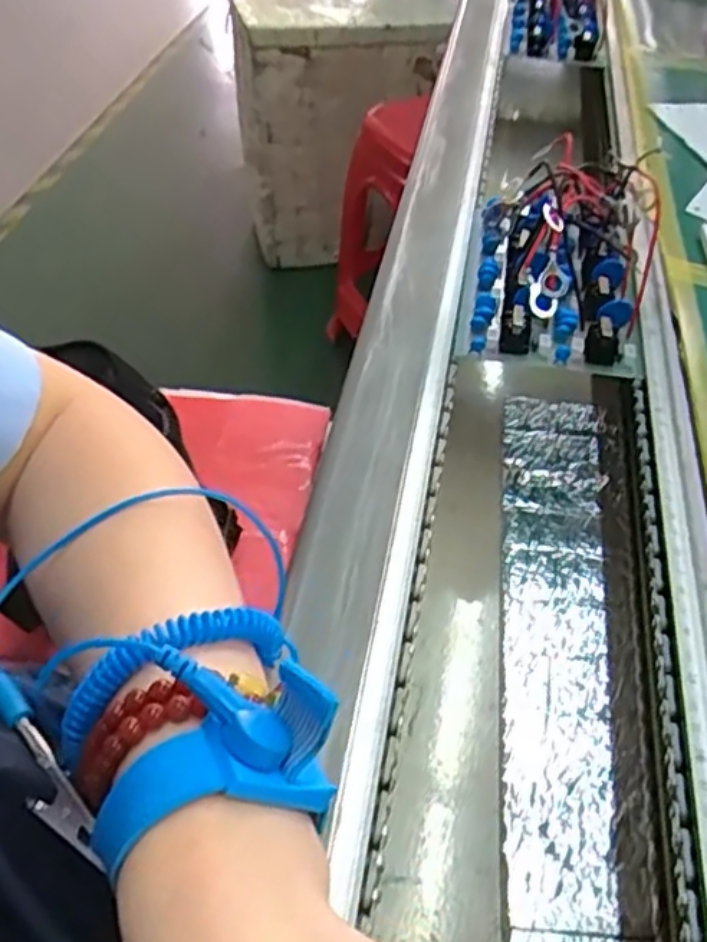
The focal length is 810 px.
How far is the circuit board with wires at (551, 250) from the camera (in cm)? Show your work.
Opposite edges: (563, 132), (562, 364)
True size ≈ 13.2 cm
Size in the image = √((563 - 562)² + (364 - 132)²) = 232 px
Distance from the camera = focal length · true size / size in the image = 810 · 13.2 / 232 = 46.1 cm
